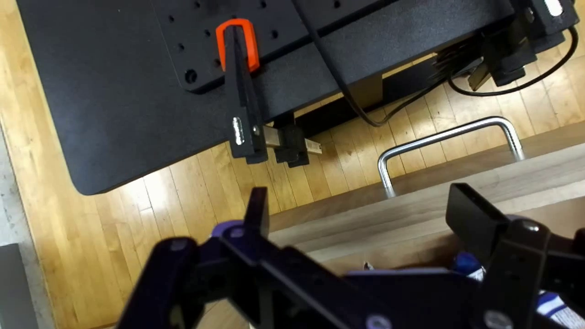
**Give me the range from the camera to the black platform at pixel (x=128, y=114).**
30.3 cm

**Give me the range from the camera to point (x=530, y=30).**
20.7 cm

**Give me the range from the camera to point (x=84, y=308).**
133.5 cm

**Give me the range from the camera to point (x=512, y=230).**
11.6 cm

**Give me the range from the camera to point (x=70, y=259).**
136.0 cm

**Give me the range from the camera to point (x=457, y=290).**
9.1 cm

